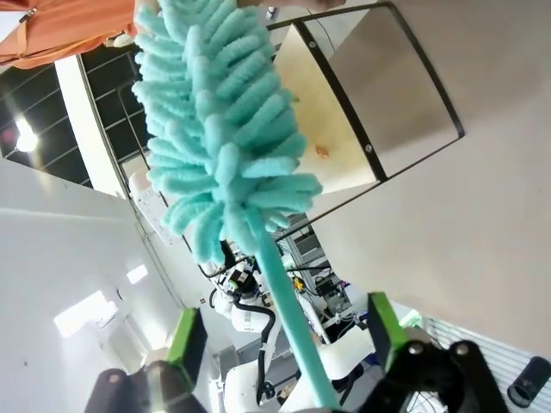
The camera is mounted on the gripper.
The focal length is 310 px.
If I'm looking through this camera, how far away is point (46, 133)? Roughly is fine.
437 centimetres
What depth does the camera see point (92, 158) at? Roughly is fine.
473 centimetres
For this image, determine the depth of point (115, 354). Roughly is fine.
236 centimetres
Which is the more faraway one, point (152, 310) or point (529, 137)?
point (152, 310)
Point (433, 217) vs point (442, 63), which is nearer the lens?
point (442, 63)
